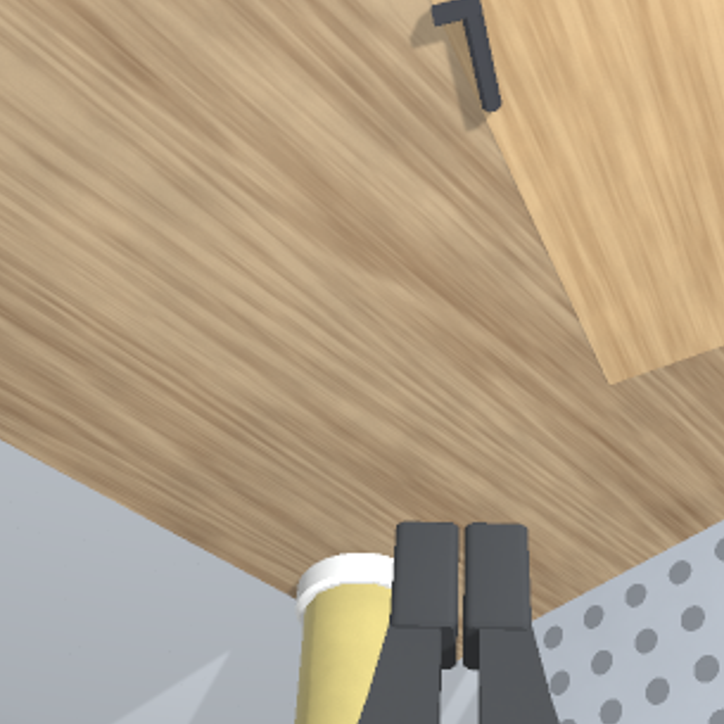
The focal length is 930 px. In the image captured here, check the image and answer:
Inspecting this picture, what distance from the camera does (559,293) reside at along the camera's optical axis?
1.597ft

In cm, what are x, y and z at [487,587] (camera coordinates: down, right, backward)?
(3.1, 1.7, -12.7)

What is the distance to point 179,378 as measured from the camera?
1.752 ft

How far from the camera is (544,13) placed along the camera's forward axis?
1.286 ft

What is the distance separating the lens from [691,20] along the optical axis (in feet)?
1.28

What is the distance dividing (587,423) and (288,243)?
0.692 feet

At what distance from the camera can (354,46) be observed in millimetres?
406

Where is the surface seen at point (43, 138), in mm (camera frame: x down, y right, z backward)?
(-101, -144, -440)

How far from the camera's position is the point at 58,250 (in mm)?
480

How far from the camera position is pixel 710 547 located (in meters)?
0.79

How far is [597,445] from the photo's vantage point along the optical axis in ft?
1.84
